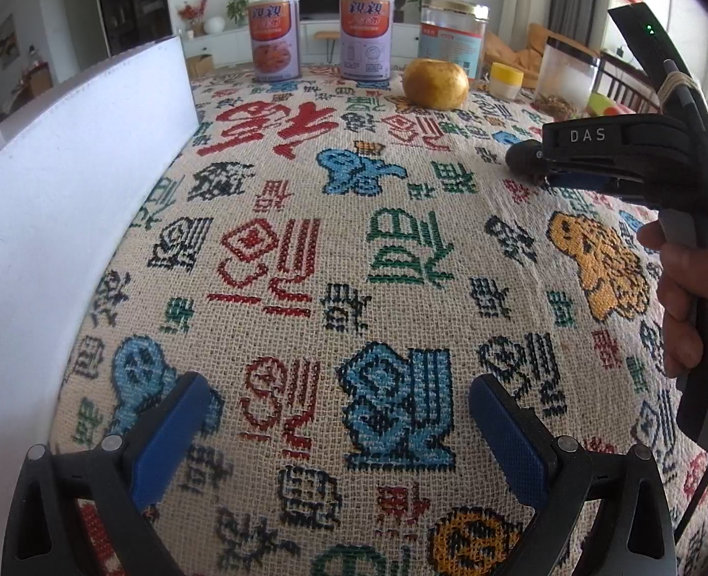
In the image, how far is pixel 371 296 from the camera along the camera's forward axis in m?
0.137

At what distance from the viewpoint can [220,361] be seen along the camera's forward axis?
116 mm

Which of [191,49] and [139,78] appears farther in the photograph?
[191,49]

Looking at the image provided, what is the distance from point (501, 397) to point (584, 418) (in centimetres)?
6.1

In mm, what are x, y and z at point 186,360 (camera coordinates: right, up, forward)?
(-69, -30, 114)

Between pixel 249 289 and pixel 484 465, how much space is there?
0.404 ft

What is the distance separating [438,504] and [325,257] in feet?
0.387

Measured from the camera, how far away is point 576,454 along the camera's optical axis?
5.9cm

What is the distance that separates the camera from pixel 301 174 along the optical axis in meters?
0.192

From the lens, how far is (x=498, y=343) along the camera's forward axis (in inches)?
4.92

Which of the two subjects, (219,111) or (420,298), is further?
(219,111)

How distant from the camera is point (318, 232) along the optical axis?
0.525ft

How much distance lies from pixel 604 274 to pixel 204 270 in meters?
0.235

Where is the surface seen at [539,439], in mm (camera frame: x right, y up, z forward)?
(51, -41, 67)

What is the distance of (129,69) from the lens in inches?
4.86

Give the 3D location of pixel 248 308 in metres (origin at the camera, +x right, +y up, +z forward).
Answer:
(-0.046, -0.009, 0.131)

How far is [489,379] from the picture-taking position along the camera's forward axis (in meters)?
0.101

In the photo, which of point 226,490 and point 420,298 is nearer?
point 226,490

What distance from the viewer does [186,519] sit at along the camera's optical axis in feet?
0.251

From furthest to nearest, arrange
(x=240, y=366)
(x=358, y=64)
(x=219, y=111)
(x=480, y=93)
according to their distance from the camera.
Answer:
(x=480, y=93) > (x=358, y=64) > (x=219, y=111) > (x=240, y=366)

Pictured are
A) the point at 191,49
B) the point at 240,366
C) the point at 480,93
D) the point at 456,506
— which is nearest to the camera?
the point at 456,506

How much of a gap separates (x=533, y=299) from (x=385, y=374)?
85 millimetres

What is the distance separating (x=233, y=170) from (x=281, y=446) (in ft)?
0.585
